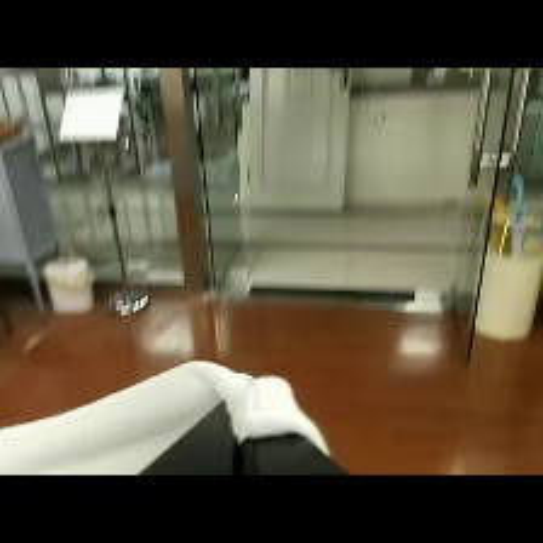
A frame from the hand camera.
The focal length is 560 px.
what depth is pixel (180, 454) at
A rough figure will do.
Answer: Roughly 0.14 m from the viewpoint.
